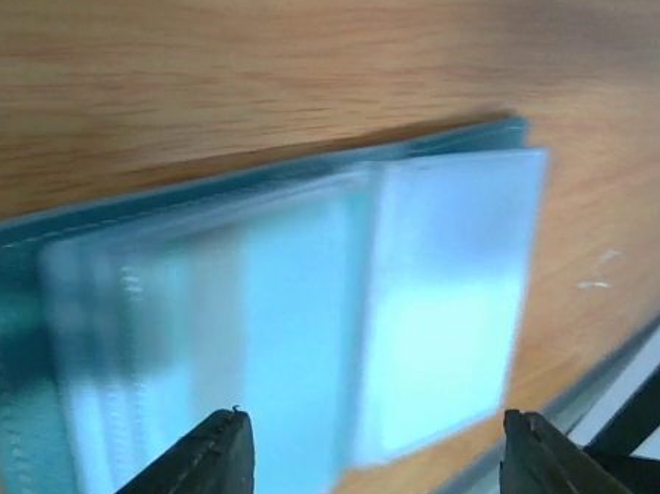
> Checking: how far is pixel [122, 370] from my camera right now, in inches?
About 4.1in
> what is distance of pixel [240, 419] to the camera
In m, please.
About 0.096m
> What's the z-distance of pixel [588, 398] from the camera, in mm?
About 374mm
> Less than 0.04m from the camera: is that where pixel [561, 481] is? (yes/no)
No
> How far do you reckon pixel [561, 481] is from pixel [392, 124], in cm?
About 9.8cm
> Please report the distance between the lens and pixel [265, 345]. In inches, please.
About 5.0in
